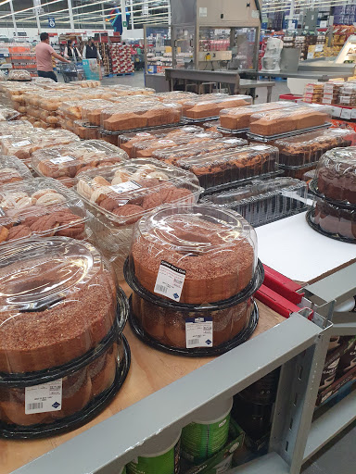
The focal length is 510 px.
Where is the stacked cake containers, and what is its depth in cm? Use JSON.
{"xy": [193, 279], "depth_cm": 100.0}
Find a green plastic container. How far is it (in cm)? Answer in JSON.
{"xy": [207, 432], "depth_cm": 117.6}
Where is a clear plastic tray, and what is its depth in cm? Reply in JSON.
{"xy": [194, 253], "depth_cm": 103.8}
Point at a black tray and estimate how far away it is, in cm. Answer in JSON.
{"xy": [186, 305], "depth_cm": 101.8}
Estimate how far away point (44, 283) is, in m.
0.942
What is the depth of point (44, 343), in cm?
86.4
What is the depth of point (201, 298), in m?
1.018
